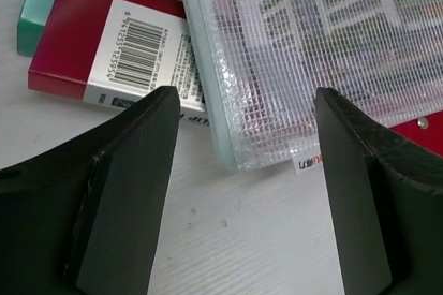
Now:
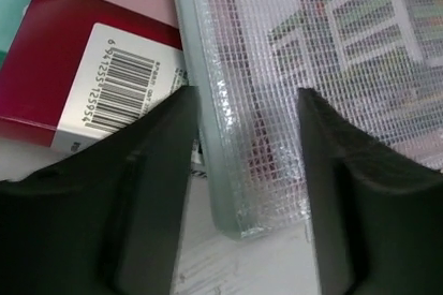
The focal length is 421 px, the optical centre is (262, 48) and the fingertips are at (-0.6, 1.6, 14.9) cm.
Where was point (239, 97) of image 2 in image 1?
[235, 57]
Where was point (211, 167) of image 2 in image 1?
[213, 115]
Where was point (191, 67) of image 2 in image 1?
[194, 32]
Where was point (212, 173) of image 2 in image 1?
[214, 119]
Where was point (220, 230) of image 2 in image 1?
[221, 164]
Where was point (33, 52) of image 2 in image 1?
[65, 23]
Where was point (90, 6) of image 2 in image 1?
out of view
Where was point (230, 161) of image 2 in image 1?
[227, 108]
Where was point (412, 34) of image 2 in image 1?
[391, 2]
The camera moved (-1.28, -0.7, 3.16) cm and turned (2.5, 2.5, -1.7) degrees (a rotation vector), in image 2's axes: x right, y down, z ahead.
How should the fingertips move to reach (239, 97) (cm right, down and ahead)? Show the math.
In image 1: (235, 57)
Lens distortion: small
Corrected for the turn = (235, 57) rotated by (-2.5, -2.5, 1.7) degrees = (216, 74)
Disparity in x = 216 - 239 = -23 px
Pixels from centre = 216 - 262 = -46 px
Depth = (focal length * move right - pixels from centre * move ahead) / disparity = (421 * (-1.28) - (-46) * 3.16) / (-23) = (-538.88 - (-145.36)) / (-23) = -393.52 / (-23) = 17.1 cm
Right of the camera = (x - centre x) * depth / focal length = (239 - 262) * 17.1 / 421 = -0.9 cm
Down from the camera = (y - centre y) * depth / focal length = (97 - 48) * 17.1 / 421 = 2.0 cm
Offset = (right, down, depth) - fingertips = (-0.9, 2.0, 17.1) - (-0.6, 1.6, 14.9) = (-0.3, 0.4, 2.2) cm
Between the fingers? no
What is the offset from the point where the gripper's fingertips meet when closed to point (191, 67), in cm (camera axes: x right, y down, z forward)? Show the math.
In image 1: (194, 32)
Lens distortion: small
Corrected for the turn = (194, 32) rotated by (-2.5, -2.5, 1.7) degrees = (175, 48)
Disparity in y = 48 - 67 = -19 px
Pixels from centre = 48 - 48 = 0 px
Depth = (focal length * move down - pixels from centre * move ahead) / disparity = (421 * (-0.7) - 0 * 3.16) / (-19) = (-294.7 - 0) / (-19) = -294.7 / (-19) = 15.5 cm
Right of the camera = (x - centre x) * depth / focal length = (191 - 262) * 15.5 / 421 = -2.6 cm
Down from the camera = (y - centre y) * depth / focal length = (67 - 48) * 15.5 / 421 = 0.7 cm
Offset = (right, down, depth) - fingertips = (-2.6, 0.7, 15.5) - (-0.6, 1.6, 14.9) = (-2.0, -0.9, 0.6) cm
Between the fingers? maybe
